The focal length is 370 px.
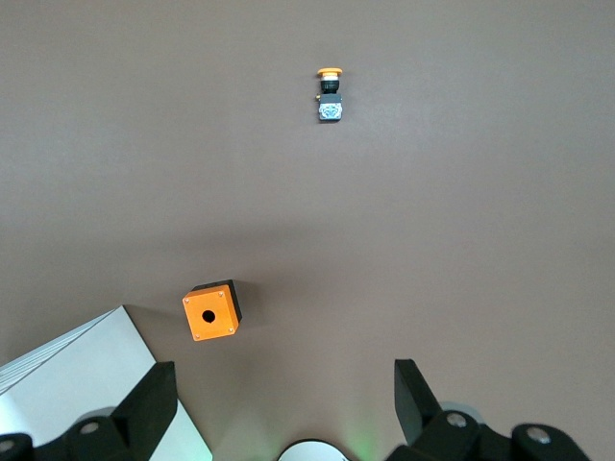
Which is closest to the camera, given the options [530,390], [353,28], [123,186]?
[353,28]

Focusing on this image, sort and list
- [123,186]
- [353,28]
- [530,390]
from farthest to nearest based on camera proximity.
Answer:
[530,390], [123,186], [353,28]

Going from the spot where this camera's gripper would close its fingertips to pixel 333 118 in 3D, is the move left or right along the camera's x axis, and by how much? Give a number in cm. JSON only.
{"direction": "right", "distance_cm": 4.9}

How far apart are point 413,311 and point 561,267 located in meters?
0.26

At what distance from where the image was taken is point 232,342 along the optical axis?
0.68 m

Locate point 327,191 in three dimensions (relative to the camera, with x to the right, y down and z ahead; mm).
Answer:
(29, -68, 628)

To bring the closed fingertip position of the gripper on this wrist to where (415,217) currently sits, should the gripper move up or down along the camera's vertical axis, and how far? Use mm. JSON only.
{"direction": "up", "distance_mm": 84}

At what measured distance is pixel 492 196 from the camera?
61.9 centimetres

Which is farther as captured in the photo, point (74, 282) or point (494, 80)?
point (74, 282)

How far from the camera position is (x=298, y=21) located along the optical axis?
0.58m

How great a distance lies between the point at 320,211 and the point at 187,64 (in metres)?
0.32

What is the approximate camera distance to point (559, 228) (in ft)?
2.05

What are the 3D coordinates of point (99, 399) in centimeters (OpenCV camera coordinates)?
(-29.8, 23.7, 52.2)

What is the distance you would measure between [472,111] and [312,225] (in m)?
0.32

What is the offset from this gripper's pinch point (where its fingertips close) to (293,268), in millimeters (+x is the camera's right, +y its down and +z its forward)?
(-18, 4, 490)

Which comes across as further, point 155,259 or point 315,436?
point 315,436

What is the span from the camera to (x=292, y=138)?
614mm

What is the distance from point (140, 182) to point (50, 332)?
34.0 centimetres

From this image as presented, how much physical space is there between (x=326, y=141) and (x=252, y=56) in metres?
0.18

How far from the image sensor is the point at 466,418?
102 millimetres

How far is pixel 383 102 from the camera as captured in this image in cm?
59.9

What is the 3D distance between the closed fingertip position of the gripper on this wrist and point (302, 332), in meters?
0.53

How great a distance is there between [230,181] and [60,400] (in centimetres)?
38.6

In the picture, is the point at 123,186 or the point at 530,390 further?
the point at 530,390

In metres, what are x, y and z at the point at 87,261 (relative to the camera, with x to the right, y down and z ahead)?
(-0.399, 0.053, 0.663)

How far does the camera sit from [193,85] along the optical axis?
60.4 cm

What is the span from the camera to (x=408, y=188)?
622 millimetres
